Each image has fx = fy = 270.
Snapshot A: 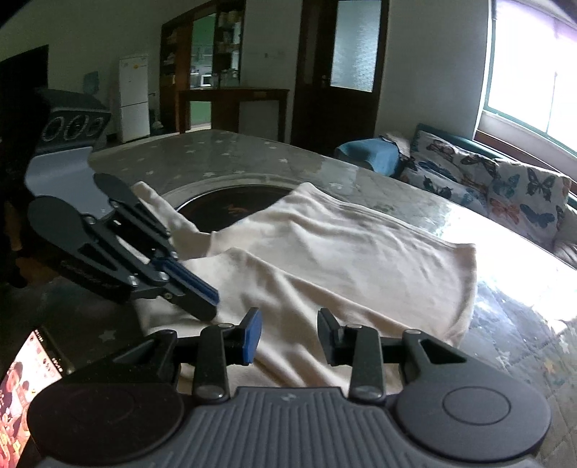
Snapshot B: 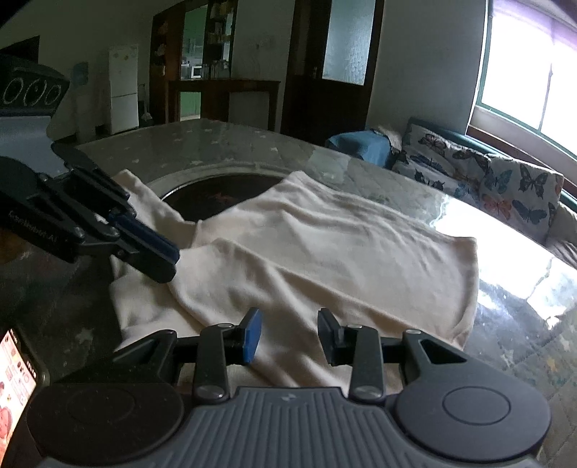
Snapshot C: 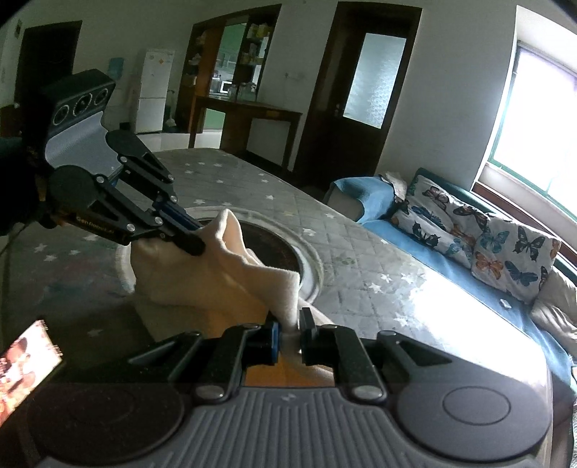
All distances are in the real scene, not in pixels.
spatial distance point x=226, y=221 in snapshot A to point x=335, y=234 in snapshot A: 14 cm
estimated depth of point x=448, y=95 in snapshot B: 142 cm
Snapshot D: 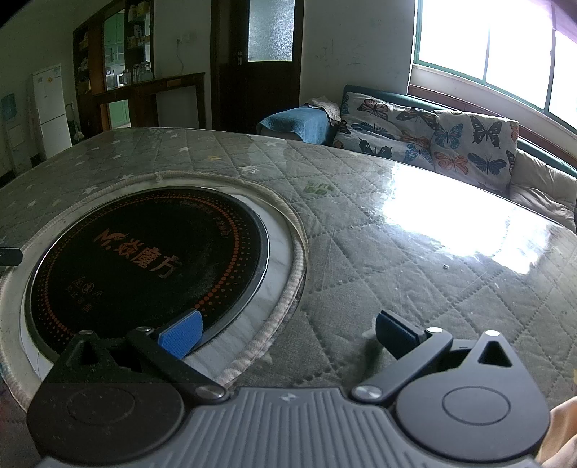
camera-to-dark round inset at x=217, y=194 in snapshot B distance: 36 cm
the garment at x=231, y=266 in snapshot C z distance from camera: 17 cm
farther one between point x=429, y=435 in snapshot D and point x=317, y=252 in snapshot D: point x=317, y=252 in snapshot D
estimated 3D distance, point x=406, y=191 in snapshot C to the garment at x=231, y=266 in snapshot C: 180 cm
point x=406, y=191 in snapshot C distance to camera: 170 cm
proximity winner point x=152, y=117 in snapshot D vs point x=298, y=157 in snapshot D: point x=298, y=157 in snapshot D
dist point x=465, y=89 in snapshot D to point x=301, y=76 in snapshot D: 141 cm
